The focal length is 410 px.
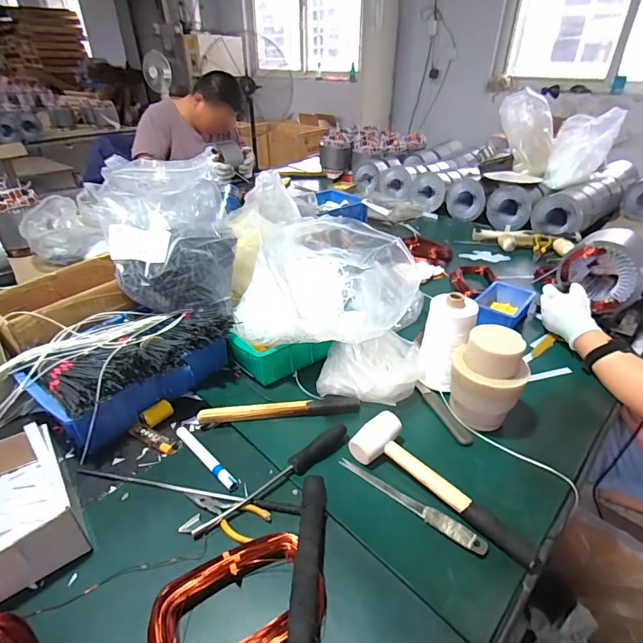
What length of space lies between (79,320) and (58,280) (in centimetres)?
14.8

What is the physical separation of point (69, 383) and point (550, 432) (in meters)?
0.751

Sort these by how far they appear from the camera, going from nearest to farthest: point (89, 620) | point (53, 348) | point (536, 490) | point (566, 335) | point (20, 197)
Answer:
point (89, 620), point (536, 490), point (53, 348), point (566, 335), point (20, 197)

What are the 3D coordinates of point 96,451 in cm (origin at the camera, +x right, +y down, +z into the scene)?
(-34.0, 19.6, 61.9)

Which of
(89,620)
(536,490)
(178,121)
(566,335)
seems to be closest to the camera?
(89,620)

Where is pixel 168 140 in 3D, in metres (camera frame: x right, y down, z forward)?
(-0.707, -0.835, 1.914)

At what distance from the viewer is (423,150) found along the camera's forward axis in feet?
7.669

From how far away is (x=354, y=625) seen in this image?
0.429 m

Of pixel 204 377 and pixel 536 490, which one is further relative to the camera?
pixel 204 377

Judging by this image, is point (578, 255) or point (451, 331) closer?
point (451, 331)

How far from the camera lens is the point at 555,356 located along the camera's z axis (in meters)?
0.846

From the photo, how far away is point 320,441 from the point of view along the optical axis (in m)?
0.608

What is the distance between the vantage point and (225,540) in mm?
508

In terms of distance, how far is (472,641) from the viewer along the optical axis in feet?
1.348

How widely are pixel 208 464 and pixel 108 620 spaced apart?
202 mm

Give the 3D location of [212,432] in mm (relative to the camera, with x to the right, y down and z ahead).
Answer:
(-175, 178, 656)

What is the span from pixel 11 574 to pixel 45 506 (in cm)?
8.7

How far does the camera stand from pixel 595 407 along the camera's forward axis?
2.531 feet

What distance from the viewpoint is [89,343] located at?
0.707 meters

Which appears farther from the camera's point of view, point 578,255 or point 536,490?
point 578,255

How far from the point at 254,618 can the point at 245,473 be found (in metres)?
0.181

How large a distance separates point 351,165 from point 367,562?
83.61 inches

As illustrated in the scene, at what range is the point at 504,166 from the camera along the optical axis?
1775mm
